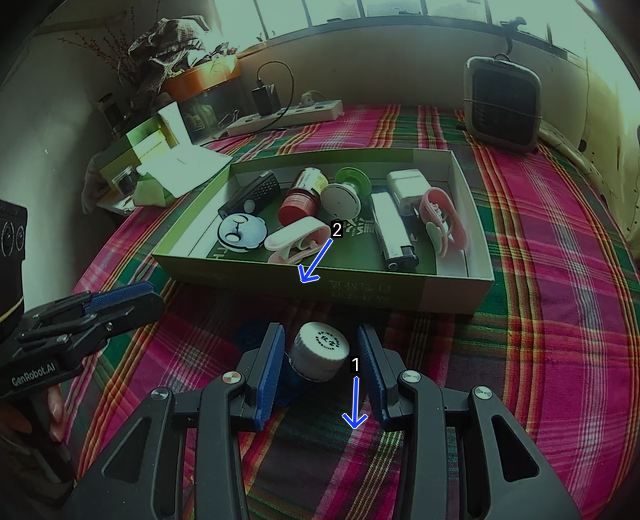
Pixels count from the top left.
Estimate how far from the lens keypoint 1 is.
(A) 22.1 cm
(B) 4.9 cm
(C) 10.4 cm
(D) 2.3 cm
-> (C) 10.4 cm
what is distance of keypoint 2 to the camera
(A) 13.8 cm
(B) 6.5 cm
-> (A) 13.8 cm
